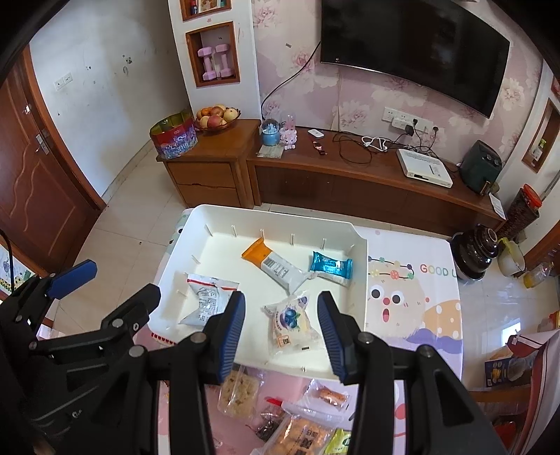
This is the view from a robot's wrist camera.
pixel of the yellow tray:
Yellow tray not visible
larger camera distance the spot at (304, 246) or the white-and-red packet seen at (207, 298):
The spot at (304, 246)
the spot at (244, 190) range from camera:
1107mm
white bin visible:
Yes
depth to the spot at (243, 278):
385mm
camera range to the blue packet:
362mm
